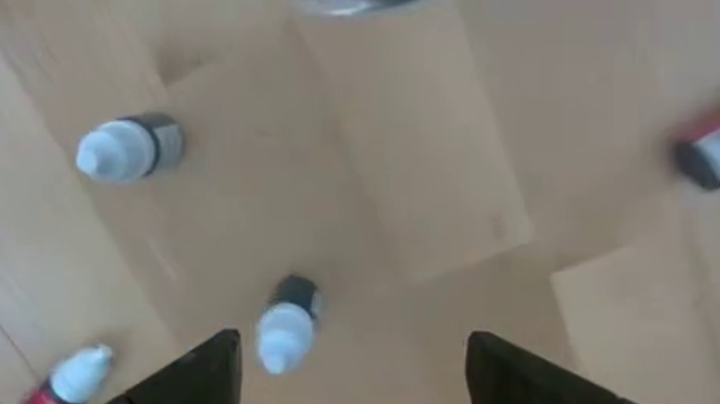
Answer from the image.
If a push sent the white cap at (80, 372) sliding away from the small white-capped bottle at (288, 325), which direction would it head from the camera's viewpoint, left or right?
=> Left
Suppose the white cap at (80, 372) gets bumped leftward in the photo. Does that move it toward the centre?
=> No
